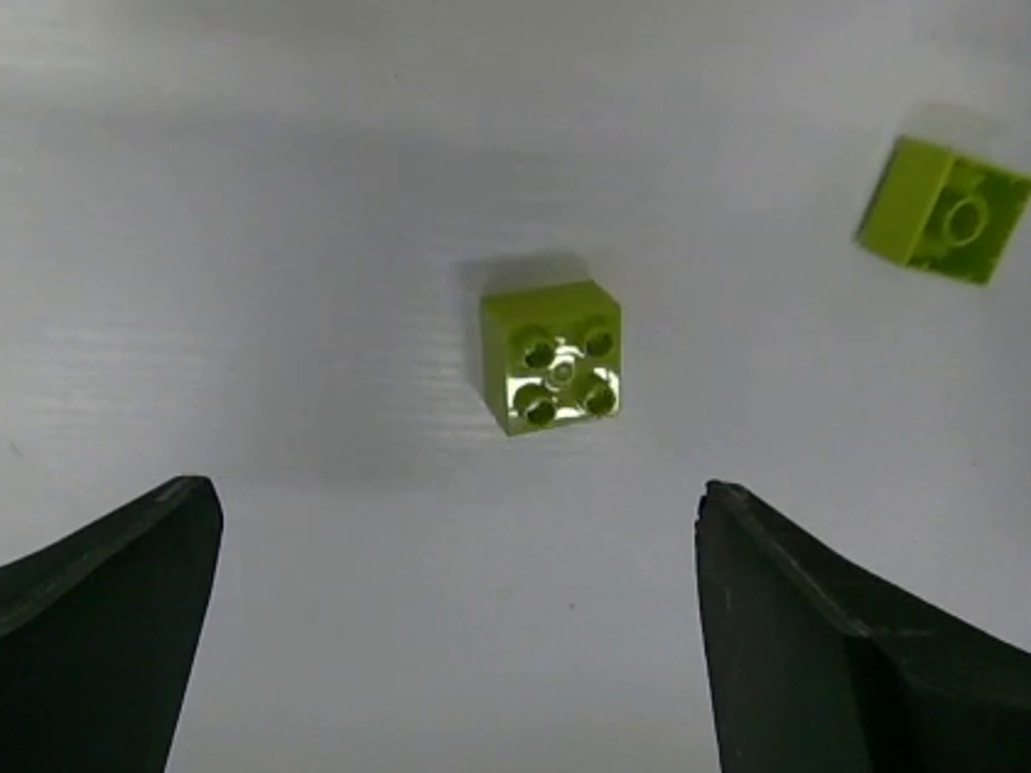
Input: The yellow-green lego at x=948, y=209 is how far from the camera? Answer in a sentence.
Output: The depth of the yellow-green lego at x=948, y=209 is 25.2 cm.
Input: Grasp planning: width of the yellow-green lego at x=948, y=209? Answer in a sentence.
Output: Measured across, the yellow-green lego at x=948, y=209 comes to 3.8 cm.
